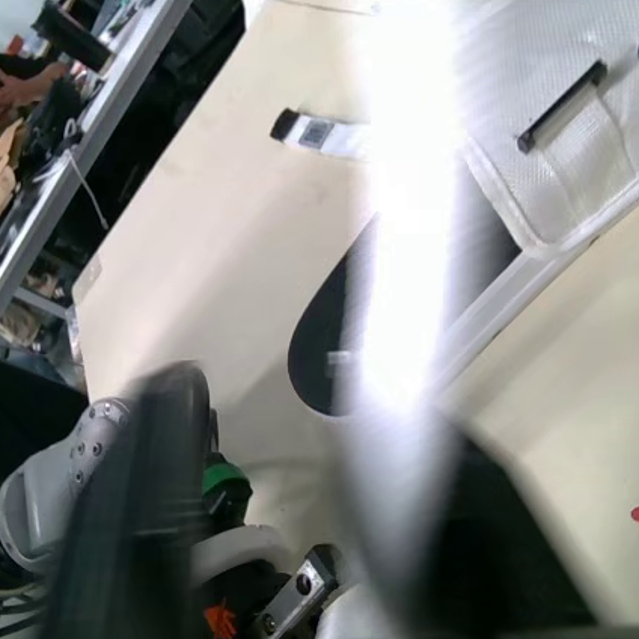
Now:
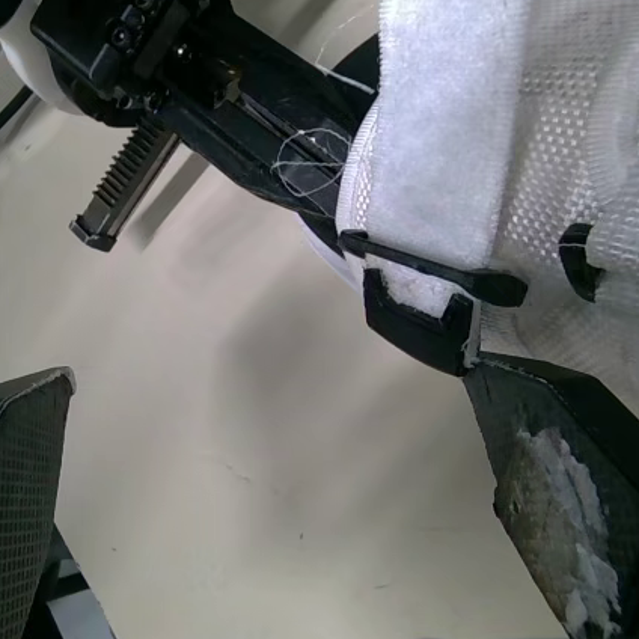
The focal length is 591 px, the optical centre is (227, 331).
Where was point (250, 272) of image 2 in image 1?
out of view
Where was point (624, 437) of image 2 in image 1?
on the gripper
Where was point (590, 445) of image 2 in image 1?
on the gripper
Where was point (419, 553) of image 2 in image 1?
out of view
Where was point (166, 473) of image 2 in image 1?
out of view
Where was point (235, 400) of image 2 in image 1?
out of view
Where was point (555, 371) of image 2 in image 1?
on the gripper
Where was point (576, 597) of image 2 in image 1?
on the gripper
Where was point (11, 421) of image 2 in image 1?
on the gripper
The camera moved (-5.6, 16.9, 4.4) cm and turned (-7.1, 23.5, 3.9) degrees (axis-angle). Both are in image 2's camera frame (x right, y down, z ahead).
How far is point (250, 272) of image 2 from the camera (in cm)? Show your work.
Match in image 1: out of view, so can't triangulate
Estimated depth ~ 17.4 cm
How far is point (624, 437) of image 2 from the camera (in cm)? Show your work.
Match in image 1: it moves with the camera, so can't triangulate
Estimated depth ~ 6.6 cm
